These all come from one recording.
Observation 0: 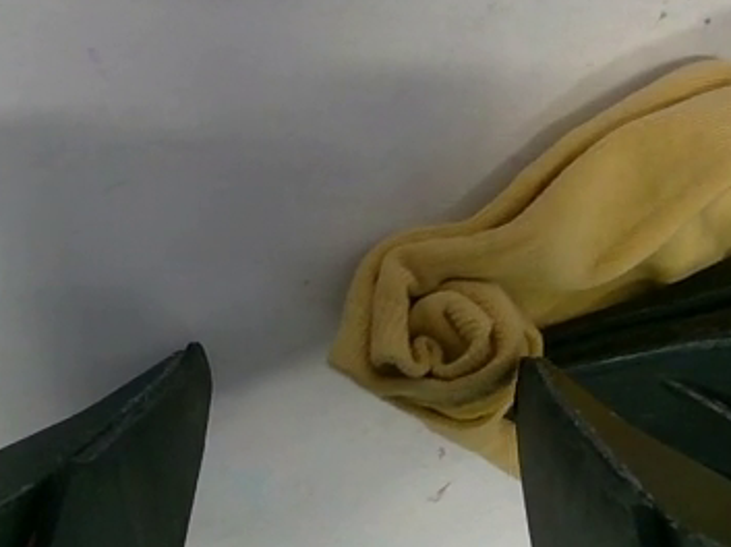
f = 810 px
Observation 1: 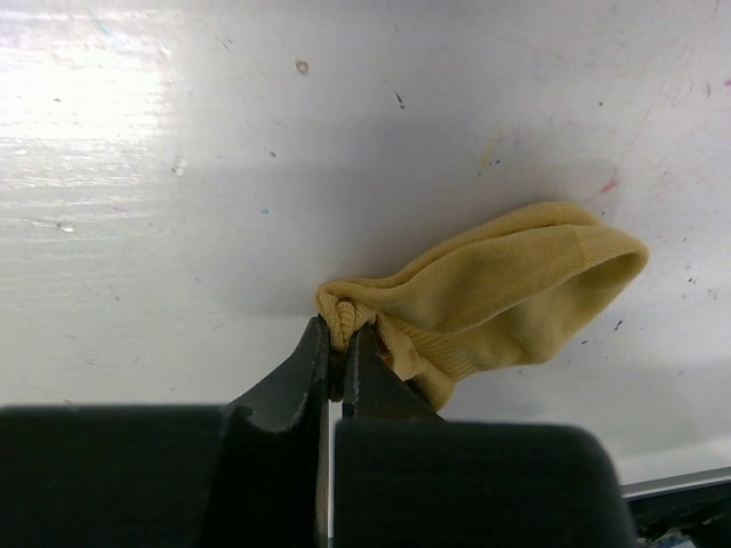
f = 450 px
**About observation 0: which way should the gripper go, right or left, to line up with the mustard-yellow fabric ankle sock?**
Right

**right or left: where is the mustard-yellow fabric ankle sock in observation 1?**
Right

